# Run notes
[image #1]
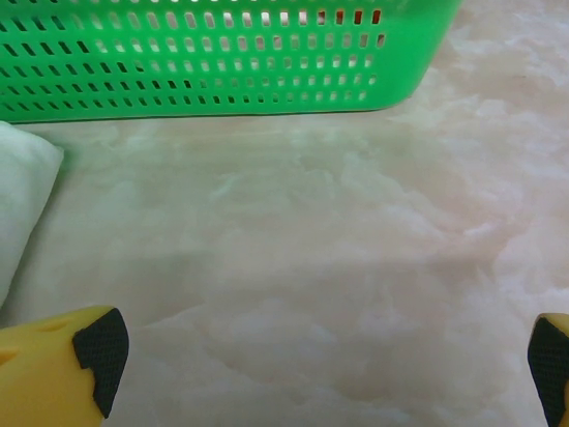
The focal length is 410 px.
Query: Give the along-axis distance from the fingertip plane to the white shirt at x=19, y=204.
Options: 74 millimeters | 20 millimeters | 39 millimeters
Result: 74 millimeters
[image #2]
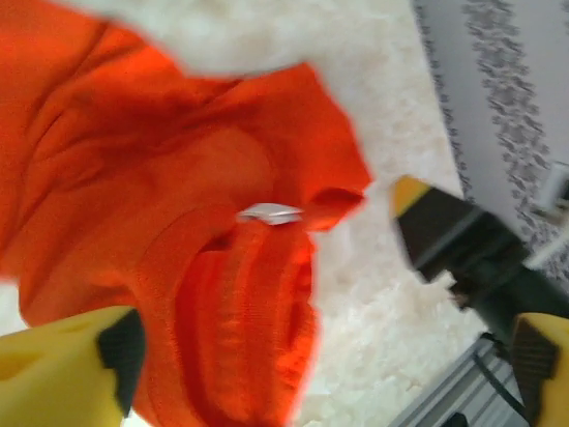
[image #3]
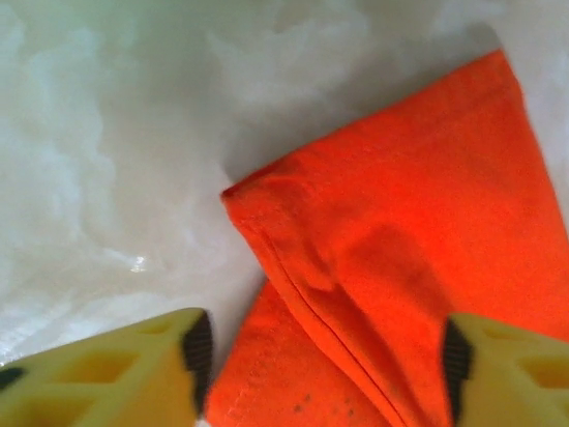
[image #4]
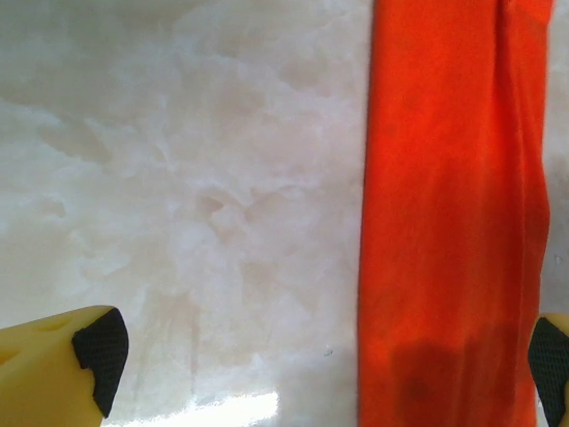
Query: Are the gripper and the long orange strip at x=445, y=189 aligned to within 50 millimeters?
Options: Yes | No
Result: No
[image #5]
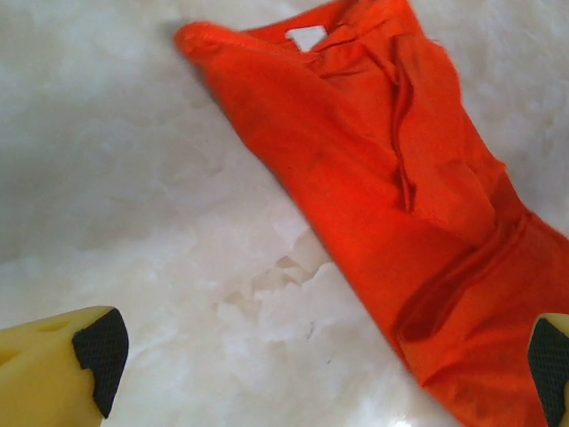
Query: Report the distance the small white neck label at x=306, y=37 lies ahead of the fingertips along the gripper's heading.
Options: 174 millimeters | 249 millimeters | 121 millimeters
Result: 249 millimeters
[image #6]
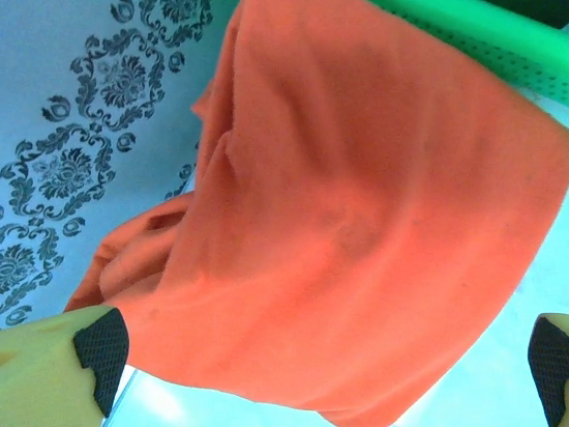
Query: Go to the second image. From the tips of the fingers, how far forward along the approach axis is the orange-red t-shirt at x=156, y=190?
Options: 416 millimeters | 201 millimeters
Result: 201 millimeters
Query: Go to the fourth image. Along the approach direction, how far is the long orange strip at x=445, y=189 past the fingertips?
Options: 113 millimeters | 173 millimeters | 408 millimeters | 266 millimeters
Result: 173 millimeters
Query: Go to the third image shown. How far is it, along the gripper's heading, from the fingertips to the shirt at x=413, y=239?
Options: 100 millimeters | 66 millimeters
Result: 66 millimeters
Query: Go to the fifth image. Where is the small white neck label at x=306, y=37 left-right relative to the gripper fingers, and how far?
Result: Left 16 millimeters.
